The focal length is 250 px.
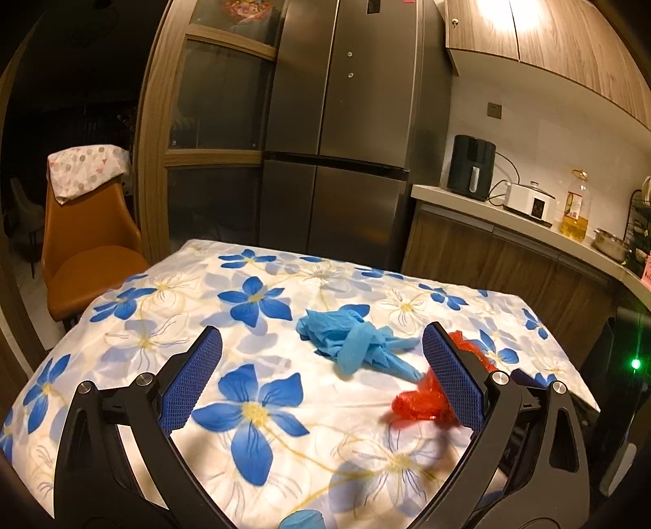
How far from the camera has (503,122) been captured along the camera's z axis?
933mm

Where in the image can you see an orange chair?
(90,252)

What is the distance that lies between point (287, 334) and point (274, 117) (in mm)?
1081

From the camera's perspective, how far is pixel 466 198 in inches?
31.79

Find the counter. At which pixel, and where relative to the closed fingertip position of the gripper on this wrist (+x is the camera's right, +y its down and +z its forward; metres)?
(509, 220), offset (0.640, -0.168, 0.535)

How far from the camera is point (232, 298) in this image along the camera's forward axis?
301 mm

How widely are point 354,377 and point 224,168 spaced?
43.80 inches

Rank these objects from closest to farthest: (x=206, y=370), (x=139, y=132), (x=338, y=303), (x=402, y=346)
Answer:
(x=206, y=370)
(x=402, y=346)
(x=338, y=303)
(x=139, y=132)

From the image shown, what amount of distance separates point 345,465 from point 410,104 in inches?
34.73

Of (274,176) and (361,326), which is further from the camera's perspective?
(274,176)

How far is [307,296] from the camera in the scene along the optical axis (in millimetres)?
338

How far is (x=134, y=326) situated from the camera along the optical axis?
0.206 meters

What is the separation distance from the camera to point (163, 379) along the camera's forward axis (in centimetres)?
6.6

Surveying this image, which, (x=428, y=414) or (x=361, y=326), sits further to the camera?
(x=361, y=326)

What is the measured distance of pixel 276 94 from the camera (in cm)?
97.6

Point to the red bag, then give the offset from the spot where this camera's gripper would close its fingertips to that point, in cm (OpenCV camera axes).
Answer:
[419, 401], offset (7.7, 7.7, 3.0)

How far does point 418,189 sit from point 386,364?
0.770 meters

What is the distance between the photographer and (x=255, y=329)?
0.256 metres

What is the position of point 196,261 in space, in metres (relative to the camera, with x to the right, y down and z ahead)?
(-0.217, 0.003, 0.389)

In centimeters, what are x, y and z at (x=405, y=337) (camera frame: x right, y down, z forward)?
(10.0, 9.5, 27.9)

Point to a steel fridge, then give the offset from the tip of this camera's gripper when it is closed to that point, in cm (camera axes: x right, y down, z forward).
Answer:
[342, 134], offset (7.3, -49.4, 70.4)
